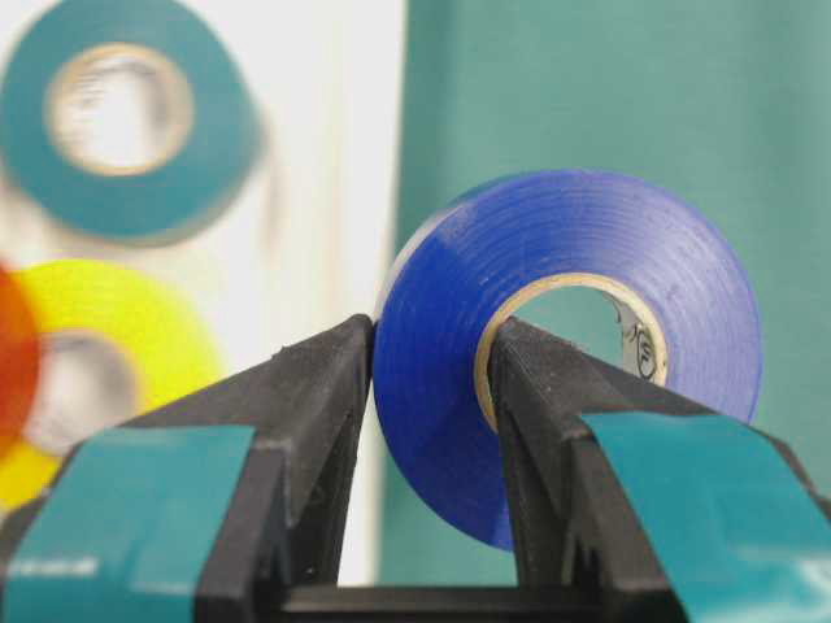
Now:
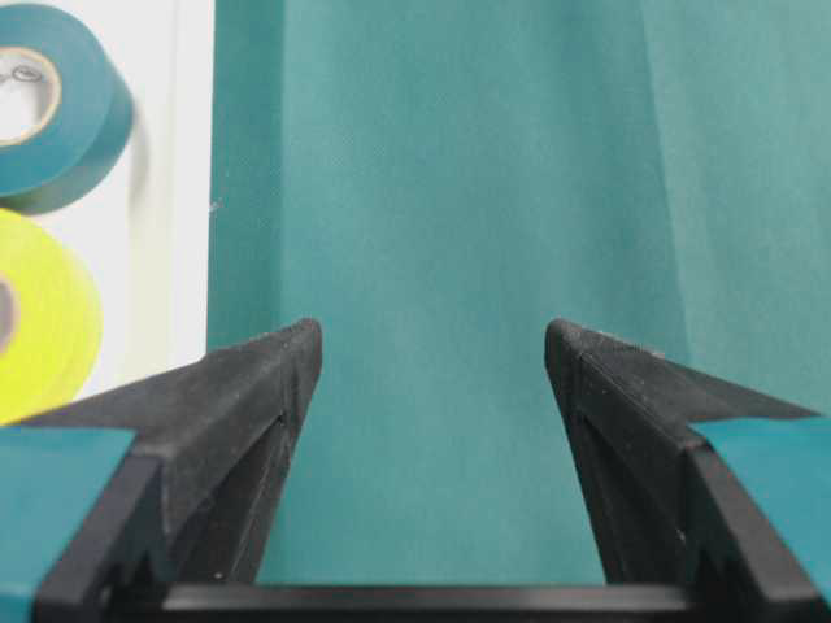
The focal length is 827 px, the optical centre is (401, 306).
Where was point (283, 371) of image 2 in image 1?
on the gripper
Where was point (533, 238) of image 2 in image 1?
hidden
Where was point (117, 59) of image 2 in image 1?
[254, 57]
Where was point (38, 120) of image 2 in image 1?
[159, 134]
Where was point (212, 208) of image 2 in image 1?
hidden
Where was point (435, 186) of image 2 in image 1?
hidden
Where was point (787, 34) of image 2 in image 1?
out of view
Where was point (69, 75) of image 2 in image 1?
[204, 92]
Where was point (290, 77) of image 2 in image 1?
[463, 113]
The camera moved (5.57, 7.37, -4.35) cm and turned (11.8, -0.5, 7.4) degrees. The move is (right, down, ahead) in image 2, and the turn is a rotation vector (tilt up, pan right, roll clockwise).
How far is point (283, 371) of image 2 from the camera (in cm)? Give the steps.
In image 1: it moves with the camera, so can't triangulate
Depth ≈ 14.6 cm
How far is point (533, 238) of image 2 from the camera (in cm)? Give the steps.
In image 1: hidden, so can't triangulate
Depth ≈ 27.3 cm
